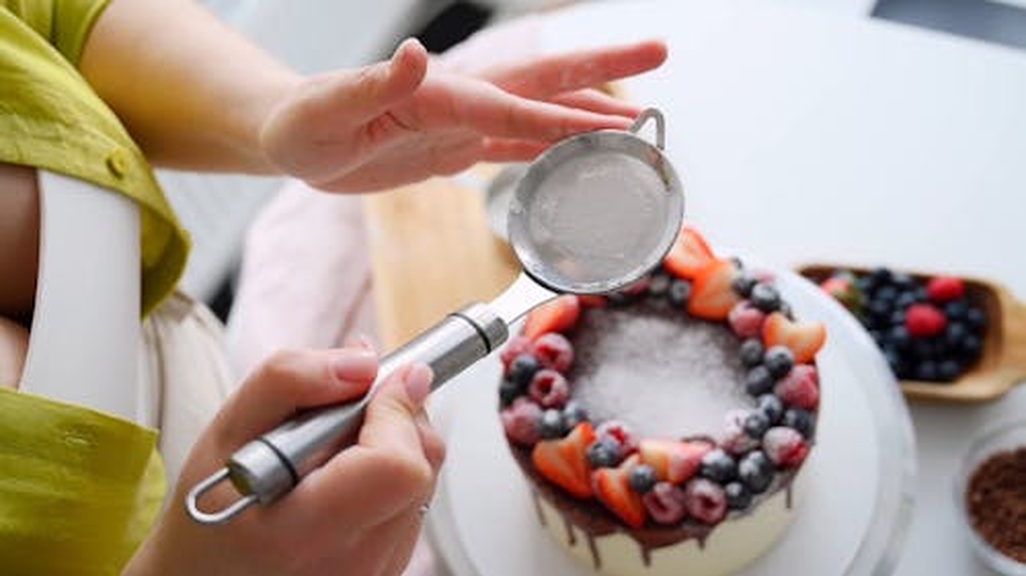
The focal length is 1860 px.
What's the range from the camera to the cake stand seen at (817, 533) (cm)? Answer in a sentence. Relative to the camera, the cake stand seen at (817, 533) sits at a depth of 103.0 cm.
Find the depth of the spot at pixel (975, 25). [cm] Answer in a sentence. In camera coordinates, the spot at pixel (975, 25) has a depth of 140.8 cm.
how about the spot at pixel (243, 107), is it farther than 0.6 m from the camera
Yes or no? Yes
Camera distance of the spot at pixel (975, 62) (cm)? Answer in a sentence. From the lens, the spot at pixel (975, 62) is about 121.4 cm away.
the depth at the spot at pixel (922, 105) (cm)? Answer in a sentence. The z-distance from the camera to the spot at pixel (922, 105) is 119.9 cm.
